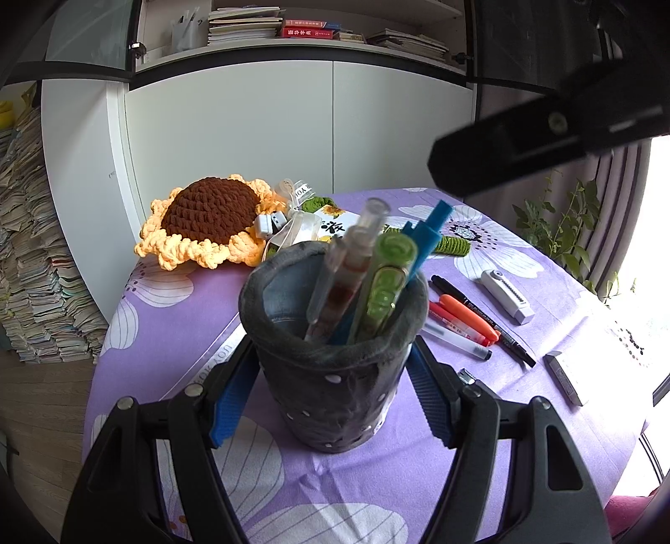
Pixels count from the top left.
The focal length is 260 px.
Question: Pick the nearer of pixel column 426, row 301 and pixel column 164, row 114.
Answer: pixel column 426, row 301

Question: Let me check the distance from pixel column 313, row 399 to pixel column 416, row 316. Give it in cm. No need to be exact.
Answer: 5

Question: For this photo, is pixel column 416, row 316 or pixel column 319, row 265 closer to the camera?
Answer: pixel column 416, row 316

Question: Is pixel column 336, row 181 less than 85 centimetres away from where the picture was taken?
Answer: yes

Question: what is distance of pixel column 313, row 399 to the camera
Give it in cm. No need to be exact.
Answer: 8

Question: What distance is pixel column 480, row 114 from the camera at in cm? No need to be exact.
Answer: 70

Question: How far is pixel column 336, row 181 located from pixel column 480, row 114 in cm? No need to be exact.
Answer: 63

